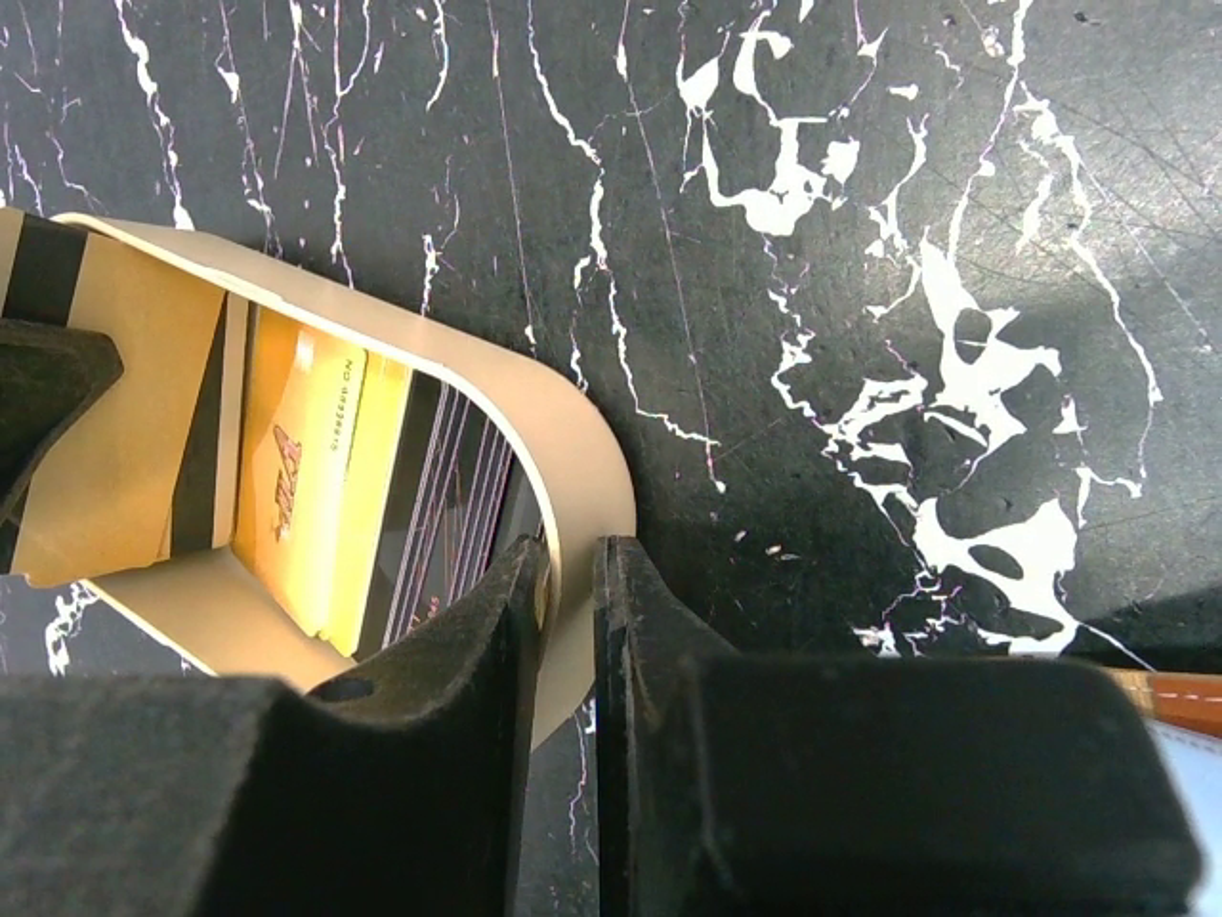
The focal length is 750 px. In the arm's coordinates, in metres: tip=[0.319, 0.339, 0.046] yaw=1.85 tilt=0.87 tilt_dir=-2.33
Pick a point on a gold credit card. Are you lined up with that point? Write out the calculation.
Gold credit card: pixel (308, 373)
Where the gripper would land if lowered straight down: (571, 550)
Offset right in the image: about -0.092 m
Offset up in the image: about 0.032 m
Image right, in the arm's axes = (cos(yaw), sin(yaw)) = (cos(1.85), sin(1.85)) = (-0.276, 0.961)
Image up, in the arm's axes = (-sin(yaw), cos(yaw)) = (-0.961, -0.276)
Move = offset right * image right + offset up * image up = -0.092 * (-0.276, 0.961) + 0.032 * (-0.961, -0.276) = (-0.005, -0.097) m
Target = tip + move = (0.319, 0.339) + (-0.005, -0.097) = (0.314, 0.242) m
Distance to move = sqrt((-0.005)^2 + (-0.097)^2) = 0.097 m
Lined up (within 0.02 m)? 0.097 >= 0.02, so no
